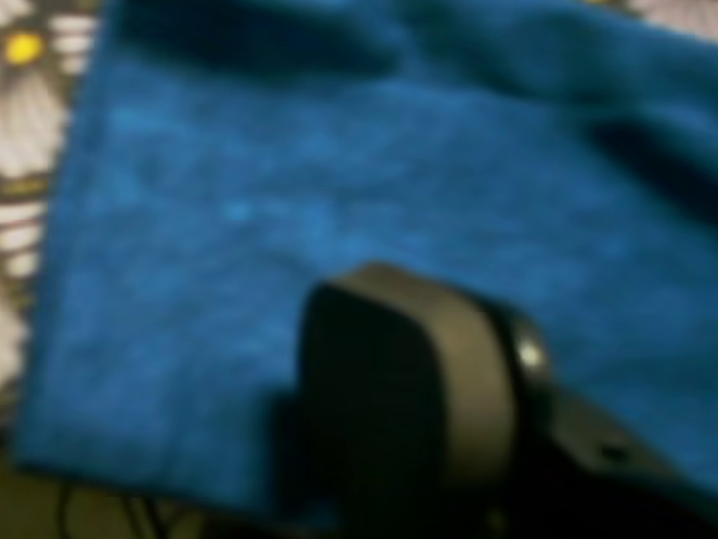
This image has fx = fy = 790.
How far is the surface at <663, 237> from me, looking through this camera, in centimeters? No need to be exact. 16 cm.
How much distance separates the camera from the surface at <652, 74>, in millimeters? 166 mm.
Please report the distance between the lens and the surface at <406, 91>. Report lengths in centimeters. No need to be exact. 15 cm.
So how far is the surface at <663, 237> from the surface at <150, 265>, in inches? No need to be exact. 4 in.
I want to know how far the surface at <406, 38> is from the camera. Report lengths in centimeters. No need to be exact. 15 cm.
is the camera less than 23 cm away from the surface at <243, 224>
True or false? True.
